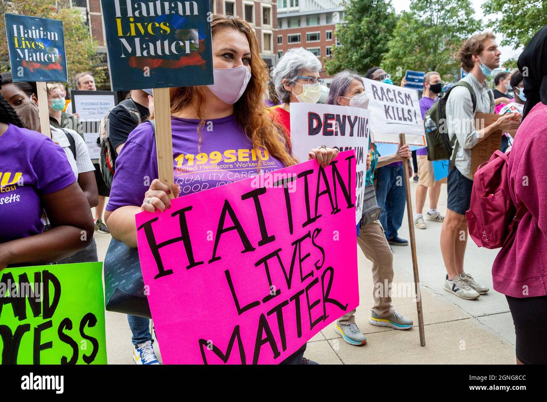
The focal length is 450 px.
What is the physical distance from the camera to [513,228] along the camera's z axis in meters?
2.08

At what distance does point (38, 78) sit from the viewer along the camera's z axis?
2805 mm

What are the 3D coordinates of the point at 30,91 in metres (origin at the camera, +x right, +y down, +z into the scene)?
(-1.68, -0.75, 3.11)

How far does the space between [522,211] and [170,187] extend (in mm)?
1556

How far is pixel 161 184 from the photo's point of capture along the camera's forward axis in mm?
1541

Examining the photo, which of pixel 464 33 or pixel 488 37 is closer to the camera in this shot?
pixel 488 37

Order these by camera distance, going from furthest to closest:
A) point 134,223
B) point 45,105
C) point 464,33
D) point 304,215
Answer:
point 464,33
point 45,105
point 304,215
point 134,223

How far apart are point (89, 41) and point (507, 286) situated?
31.0 m

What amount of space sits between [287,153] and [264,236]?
1.73 feet

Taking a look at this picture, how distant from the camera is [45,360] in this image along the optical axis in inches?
65.5

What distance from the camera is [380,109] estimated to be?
11.8ft

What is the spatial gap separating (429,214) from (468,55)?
331cm

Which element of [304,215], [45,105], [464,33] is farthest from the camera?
[464,33]

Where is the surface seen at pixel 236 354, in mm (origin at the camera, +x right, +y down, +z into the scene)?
(-143, 596, 1745)

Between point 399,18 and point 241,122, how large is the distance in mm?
35580

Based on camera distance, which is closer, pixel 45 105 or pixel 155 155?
pixel 155 155

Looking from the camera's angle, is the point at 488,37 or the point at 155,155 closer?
the point at 155,155

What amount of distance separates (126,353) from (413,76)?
6934 mm

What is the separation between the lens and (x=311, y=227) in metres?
2.04

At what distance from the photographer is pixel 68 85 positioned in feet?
94.8

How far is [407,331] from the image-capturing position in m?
3.72

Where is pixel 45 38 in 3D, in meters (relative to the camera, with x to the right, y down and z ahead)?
(-1.47, -1.05, 2.90)

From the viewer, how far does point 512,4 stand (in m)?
17.7
